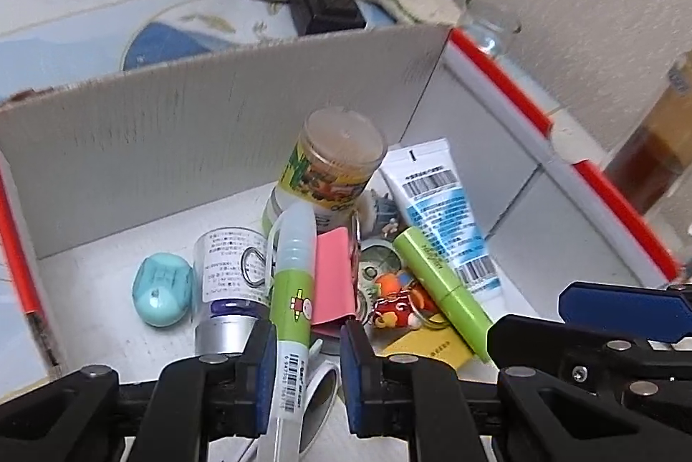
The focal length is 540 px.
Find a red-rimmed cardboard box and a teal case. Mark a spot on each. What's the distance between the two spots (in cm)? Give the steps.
Red-rimmed cardboard box: pixel (200, 129), depth ≈ 27.2 cm
Teal case: pixel (164, 290), depth ≈ 25.8 cm
Gap in the image plane ≈ 8.3 cm
Depth gap = 27.2 - 25.8 = 1.4 cm
Total distance = sqrt(gap in the image plane^2 + depth gap^2) = sqrt(8.3^2 + 1.4^2) = 8.4 cm
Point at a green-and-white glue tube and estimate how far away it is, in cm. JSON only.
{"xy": [294, 294], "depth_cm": 24.0}
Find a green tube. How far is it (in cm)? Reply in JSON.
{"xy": [440, 287], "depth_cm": 26.8}
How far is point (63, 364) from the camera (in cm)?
15.6
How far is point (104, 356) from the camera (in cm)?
25.0
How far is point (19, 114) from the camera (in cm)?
19.8
